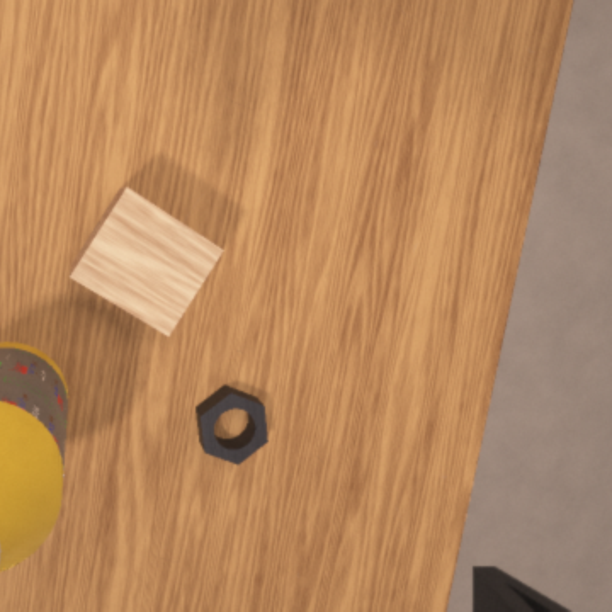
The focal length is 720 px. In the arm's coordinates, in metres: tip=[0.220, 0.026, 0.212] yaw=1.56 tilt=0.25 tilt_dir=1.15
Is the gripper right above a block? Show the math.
Block: pixel (145, 260)
Going straight down, the gripper lands at: (117, 316)
Error right in the image ≈ 0.012 m
Error up in the image ≈ 0.038 m
Image right, in the arm's axes = (cos(yaw), sin(yaw)) = (cos(1.56), sin(1.56)) = (0.011, 1.000)
Image up, in the arm's axes = (-sin(yaw), cos(yaw)) = (-1.000, 0.011)
Move = error right × image right + error up × image up = 0.012 × (0.011, 1.000) + 0.038 × (-1.000, 0.011) = (-0.038, 0.012) m
Goal = tip + move = (0.220, 0.026) + (-0.038, 0.012) = (0.182, 0.038) m
Length of the move = √((-0.038)² + 0.012²) = 0.040 m
Lined up (within 0.02 m)? 0.040 ≥ 0.02, so no
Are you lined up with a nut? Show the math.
Nut: pixel (238, 442)
Going straight down, the gripper lands at: (117, 316)
Error right in the image ≈ 0.069 m
Error up in the image ≈ -0.079 m
Image right, in the arm's axes = (cos(yaw), sin(yaw)) = (cos(1.56), sin(1.56)) = (0.011, 1.000)
Image up, in the arm's axes = (-sin(yaw), cos(yaw)) = (-1.000, 0.011)
Move = error right × image right + error up × image up = 0.069 × (0.011, 1.000) + (-0.079) × (-1.000, 0.011) = (0.080, 0.068) m
Goal = tip + move = (0.220, 0.026) + (0.080, 0.068) = (0.300, 0.094) m
Length of the move = √(0.080² + 0.068²) = 0.105 m
Lined up (within 0.02 m)? 0.105 ≥ 0.02, so no
